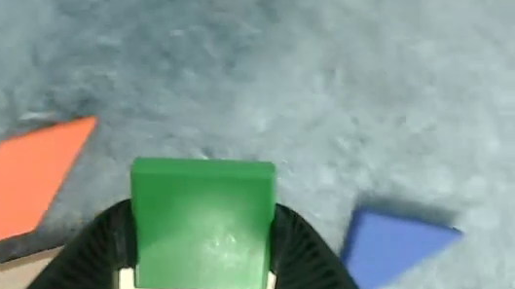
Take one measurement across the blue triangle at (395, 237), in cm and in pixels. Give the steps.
True span ≈ 2.8 cm
Endpoints: (379, 211), (413, 265)
Span in the image = √((413 − 379)² + (265 − 211)²) = 64 px
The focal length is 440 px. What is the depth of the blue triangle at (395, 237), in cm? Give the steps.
Distance = focal length × true span ÷ span in the image = 440 × 2.8 ÷ 64 = 19.2 cm
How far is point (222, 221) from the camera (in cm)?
11.5
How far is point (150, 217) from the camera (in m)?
0.115
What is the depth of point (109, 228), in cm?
10.9
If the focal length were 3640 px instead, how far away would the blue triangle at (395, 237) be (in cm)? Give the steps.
Distance = focal length × true span ÷ span in the image = 3640 × 2.8 ÷ 64 = 159.2 cm
